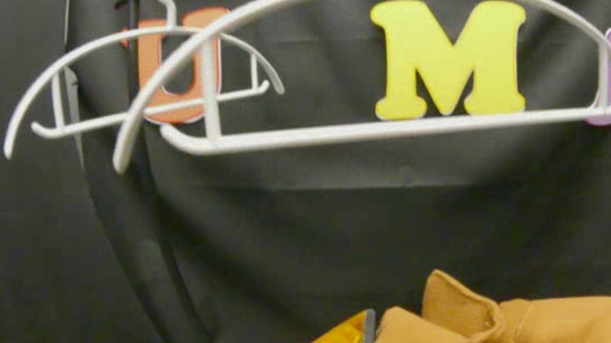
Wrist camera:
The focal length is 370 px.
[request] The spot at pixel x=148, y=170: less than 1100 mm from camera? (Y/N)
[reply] Y
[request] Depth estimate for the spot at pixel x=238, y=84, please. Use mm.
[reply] 780
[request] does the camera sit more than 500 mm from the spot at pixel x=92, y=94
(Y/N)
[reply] Y
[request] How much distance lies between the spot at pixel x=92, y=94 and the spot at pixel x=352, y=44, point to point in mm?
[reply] 664
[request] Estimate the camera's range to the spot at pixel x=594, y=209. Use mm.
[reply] 669
